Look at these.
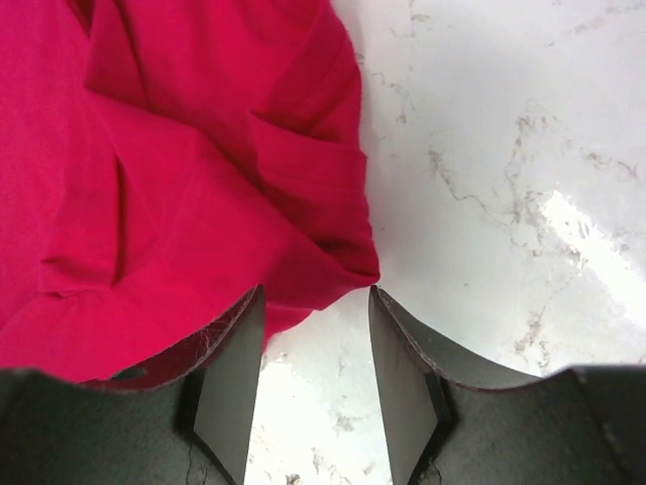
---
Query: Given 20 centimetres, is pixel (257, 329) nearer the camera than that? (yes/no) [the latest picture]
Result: yes
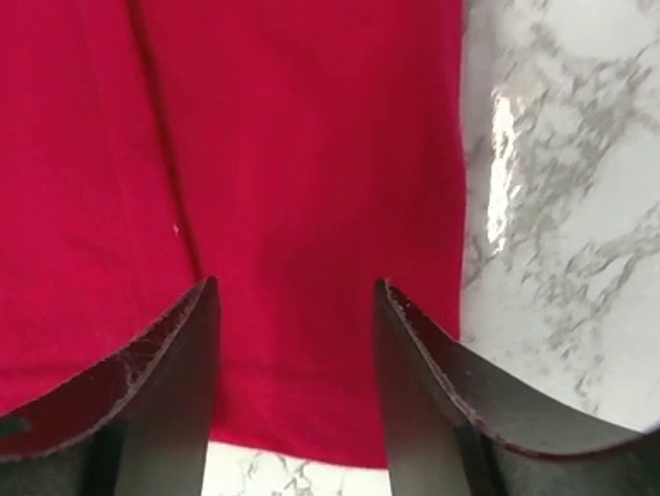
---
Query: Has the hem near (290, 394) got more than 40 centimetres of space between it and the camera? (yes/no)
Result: no
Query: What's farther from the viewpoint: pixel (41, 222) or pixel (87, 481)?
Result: pixel (41, 222)
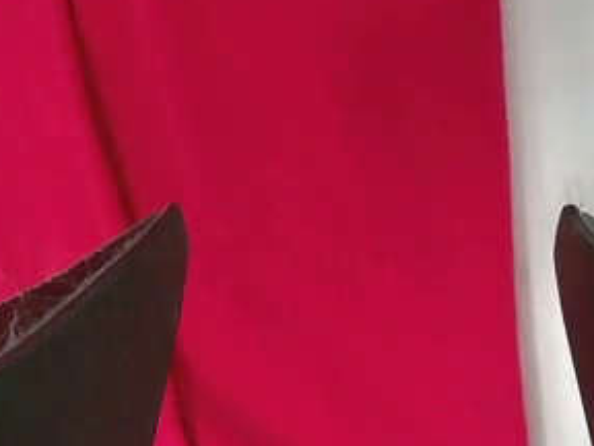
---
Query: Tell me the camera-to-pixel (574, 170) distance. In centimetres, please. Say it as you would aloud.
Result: nineteen centimetres
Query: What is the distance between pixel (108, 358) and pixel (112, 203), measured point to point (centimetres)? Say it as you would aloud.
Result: twelve centimetres
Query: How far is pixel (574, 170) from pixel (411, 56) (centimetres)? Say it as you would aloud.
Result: five centimetres
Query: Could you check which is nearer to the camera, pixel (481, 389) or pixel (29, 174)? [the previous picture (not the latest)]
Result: pixel (481, 389)
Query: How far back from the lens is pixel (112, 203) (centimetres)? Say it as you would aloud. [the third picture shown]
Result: twenty-three centimetres
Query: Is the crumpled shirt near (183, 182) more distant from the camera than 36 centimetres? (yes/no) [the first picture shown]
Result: no
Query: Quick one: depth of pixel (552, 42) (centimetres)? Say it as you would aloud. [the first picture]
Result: thirteen centimetres
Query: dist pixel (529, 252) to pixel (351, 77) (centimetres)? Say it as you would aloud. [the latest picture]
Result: six centimetres
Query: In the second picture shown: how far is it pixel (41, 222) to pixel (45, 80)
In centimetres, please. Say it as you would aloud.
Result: four centimetres
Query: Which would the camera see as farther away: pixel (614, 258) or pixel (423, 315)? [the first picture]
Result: pixel (423, 315)
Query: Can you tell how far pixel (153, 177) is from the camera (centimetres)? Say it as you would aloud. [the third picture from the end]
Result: eighteen centimetres
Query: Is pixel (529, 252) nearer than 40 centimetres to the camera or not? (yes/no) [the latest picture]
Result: yes
